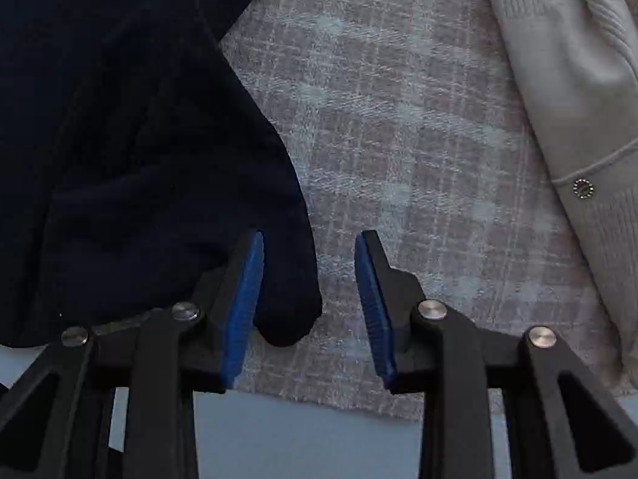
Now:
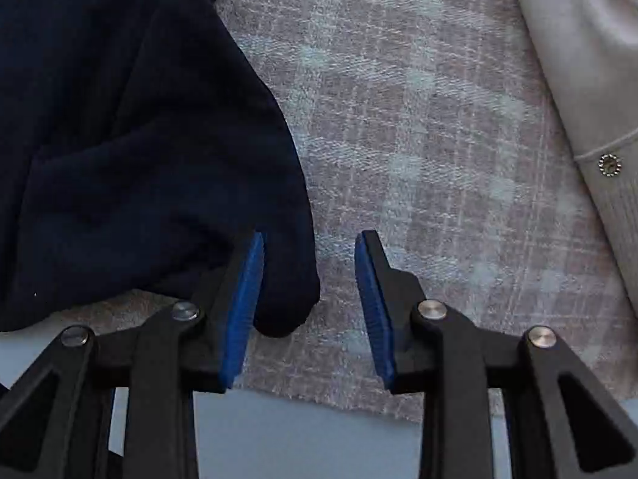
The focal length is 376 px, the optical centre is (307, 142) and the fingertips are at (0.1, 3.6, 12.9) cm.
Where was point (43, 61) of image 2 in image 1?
[60, 97]
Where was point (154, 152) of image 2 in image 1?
[171, 184]
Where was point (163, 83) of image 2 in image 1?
[177, 122]
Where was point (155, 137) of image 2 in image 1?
[168, 170]
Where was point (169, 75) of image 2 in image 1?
[183, 115]
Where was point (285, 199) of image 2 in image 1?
[288, 224]
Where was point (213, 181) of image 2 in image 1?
[222, 208]
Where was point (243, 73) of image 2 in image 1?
[249, 113]
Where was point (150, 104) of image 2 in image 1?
[163, 139]
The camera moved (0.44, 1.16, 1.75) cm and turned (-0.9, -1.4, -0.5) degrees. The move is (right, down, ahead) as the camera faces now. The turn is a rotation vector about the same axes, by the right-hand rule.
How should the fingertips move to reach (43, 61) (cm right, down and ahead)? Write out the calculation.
Same point in image 1: (60, 97)
Lens distortion: too large to triangulate
Depth ≈ 14.8 cm
Right of the camera ≈ -12.9 cm
Down from the camera ≈ -3.9 cm
Offset = (right, down, depth) - fingertips = (-12.9, -3.9, 14.8) - (0.1, 3.6, 12.9) = (-13.0, -7.5, 1.9) cm
Is that point where the fingertips would close? no
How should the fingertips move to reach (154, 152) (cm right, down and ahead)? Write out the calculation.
Same point in image 1: (171, 184)
Lens distortion: small
With the camera's turn undone = (171, 184) rotated by (0.9, 1.4, 0.5) degrees = (181, 177)
Shift in x = 181 - 154 = 27 px
Pixels from centre = 181 - 307 = -126 px
Depth = (focal length · move right - pixels from centre · move ahead) / shift = (376 · 0.44 - (-126) · 1.75) / 27 = (165.44 - (-220.5)) / 27 = 385.94 / 27 = 14.3 cm
Right of the camera ≈ -6.2 cm
Down from the camera ≈ 0.4 cm
Offset = (right, down, depth) - fingertips = (-6.2, 0.4, 14.3) - (0.1, 3.6, 12.9) = (-6.3, -3.2, 1.4) cm
Is that point where the fingertips would close? no
